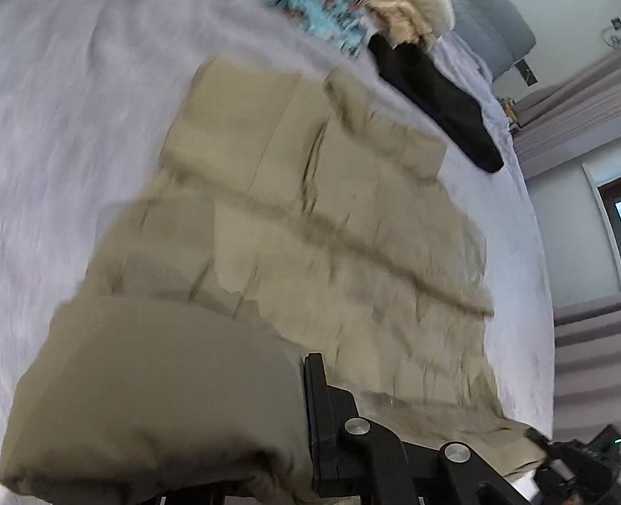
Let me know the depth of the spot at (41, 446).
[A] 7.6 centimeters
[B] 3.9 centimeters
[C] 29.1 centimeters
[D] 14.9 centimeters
B
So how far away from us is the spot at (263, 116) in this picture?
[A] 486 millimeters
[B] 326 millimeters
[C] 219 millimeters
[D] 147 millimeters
B
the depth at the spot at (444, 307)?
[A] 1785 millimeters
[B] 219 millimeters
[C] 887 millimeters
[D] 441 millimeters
D
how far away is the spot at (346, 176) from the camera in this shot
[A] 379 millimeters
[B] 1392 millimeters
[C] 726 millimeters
A
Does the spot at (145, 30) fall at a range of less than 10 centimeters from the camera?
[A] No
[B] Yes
A
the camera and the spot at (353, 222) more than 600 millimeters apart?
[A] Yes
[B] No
B
